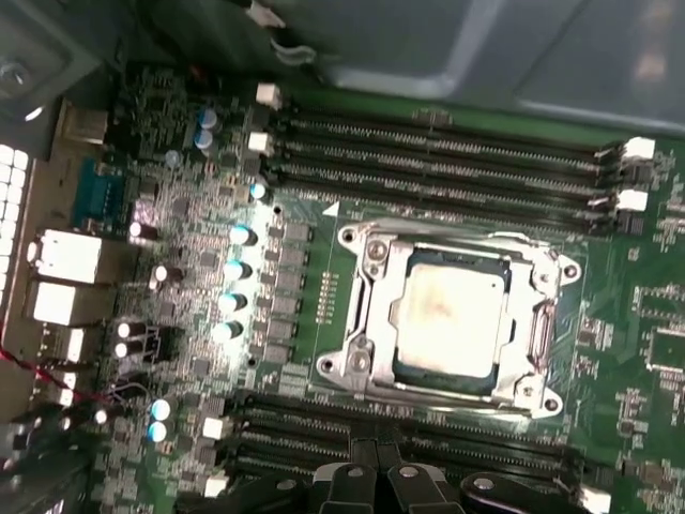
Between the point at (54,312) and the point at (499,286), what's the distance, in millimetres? 172 mm
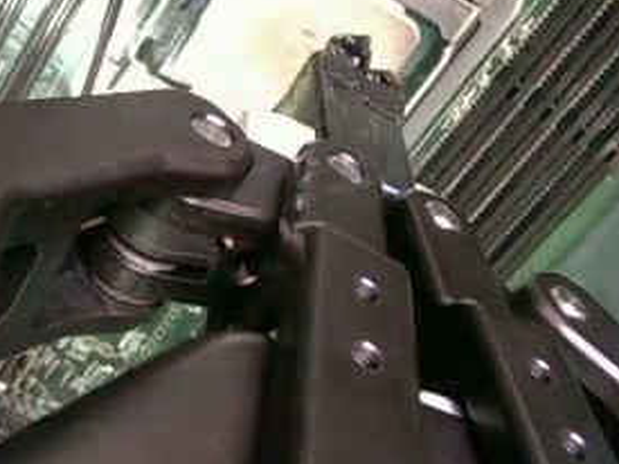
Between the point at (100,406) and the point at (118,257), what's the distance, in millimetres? 37 mm
